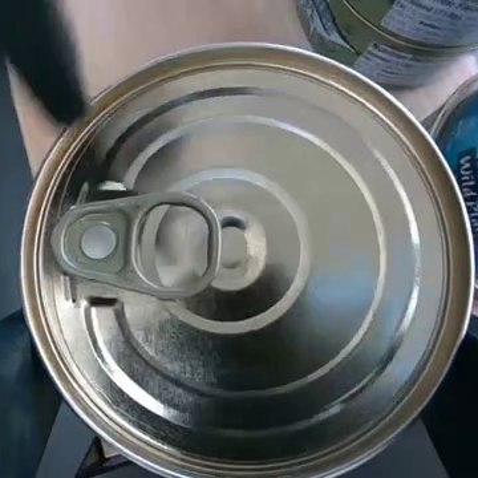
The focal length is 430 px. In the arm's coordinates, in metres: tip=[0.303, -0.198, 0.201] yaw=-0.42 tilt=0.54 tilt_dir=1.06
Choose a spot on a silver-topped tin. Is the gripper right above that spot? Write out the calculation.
Silver-topped tin: at (235, 252)
Spot straight below the gripper: (242, 312)
Gap right in the image ~ -0.005 m
Gap up in the image ~ 0.011 m
Image right, in the arm's axes = (cos(yaw), sin(yaw)) = (cos(-0.42), sin(-0.42)) = (0.913, -0.408)
Image up, in the arm's axes = (-sin(yaw), cos(yaw)) = (0.408, 0.913)
Move = gap right * image right + gap up * image up = -0.005 * (0.913, -0.408) + 0.011 * (0.408, 0.913) = (0.000, 0.012) m
Target = tip + move = (0.303, -0.198) + (0.000, 0.012) = (0.303, -0.186) m
Distance to move = sqrt(0.000**2 + 0.012**2) = 0.012 m
Lined up (within 0.02 m)? 0.012 < 0.02, so yes
